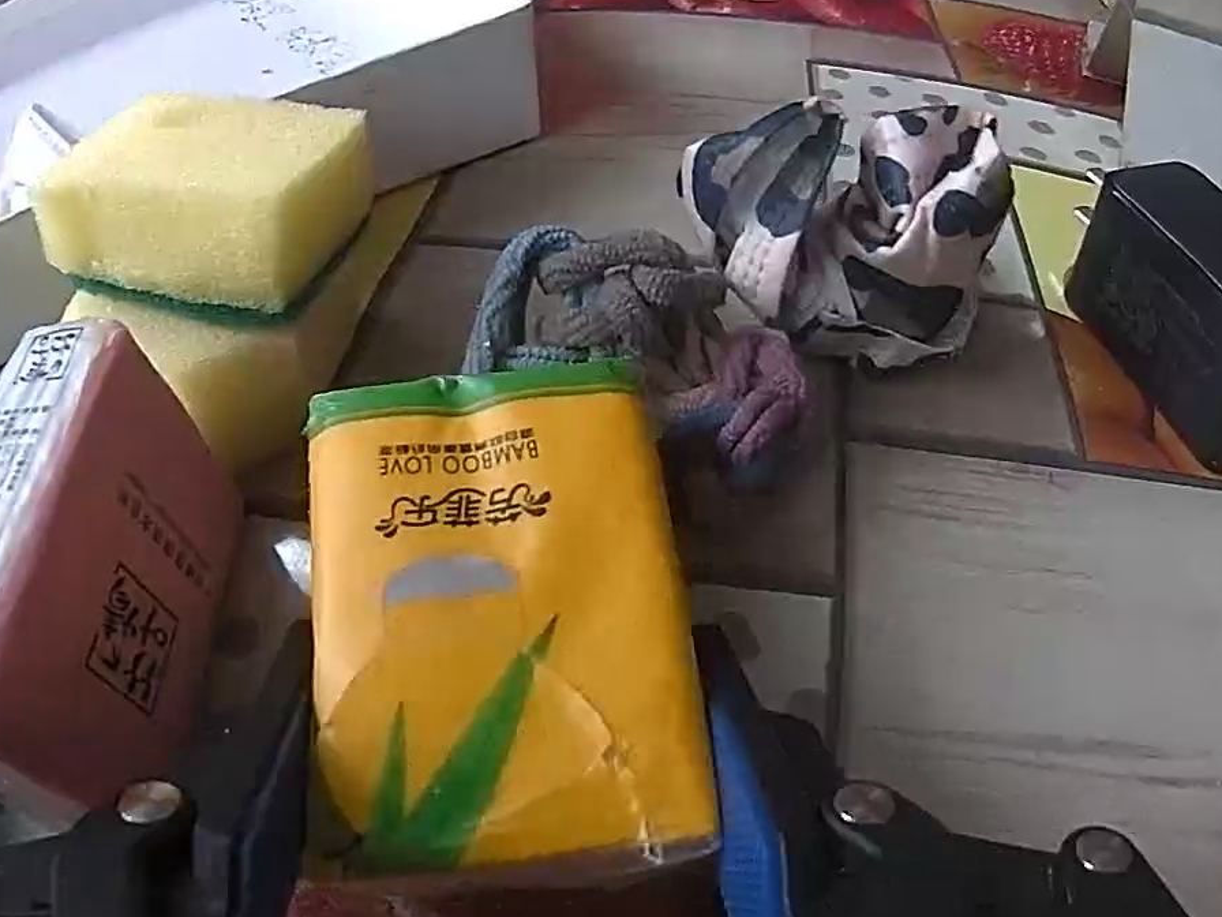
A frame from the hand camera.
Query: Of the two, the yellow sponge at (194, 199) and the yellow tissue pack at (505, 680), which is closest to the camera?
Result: The yellow tissue pack.
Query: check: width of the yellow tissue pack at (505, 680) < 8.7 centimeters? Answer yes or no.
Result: Yes.
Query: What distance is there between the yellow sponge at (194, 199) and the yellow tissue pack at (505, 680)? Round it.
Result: 0.10 meters.
